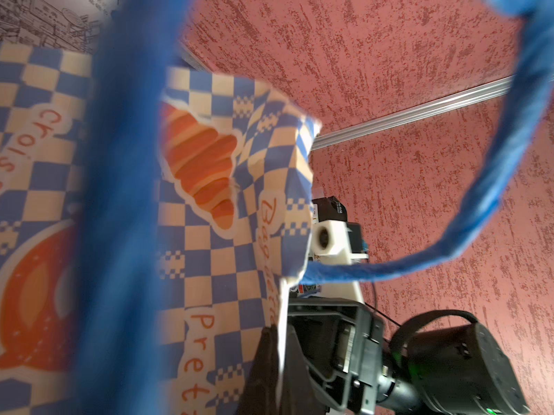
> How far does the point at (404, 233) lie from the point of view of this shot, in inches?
30.6 inches
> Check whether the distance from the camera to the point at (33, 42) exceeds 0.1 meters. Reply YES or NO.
YES
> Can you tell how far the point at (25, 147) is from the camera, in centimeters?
13.1 centimeters
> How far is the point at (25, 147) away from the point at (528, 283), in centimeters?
98.2 centimeters
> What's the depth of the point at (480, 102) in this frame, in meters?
0.732 meters
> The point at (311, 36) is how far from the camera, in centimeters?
51.4 centimeters
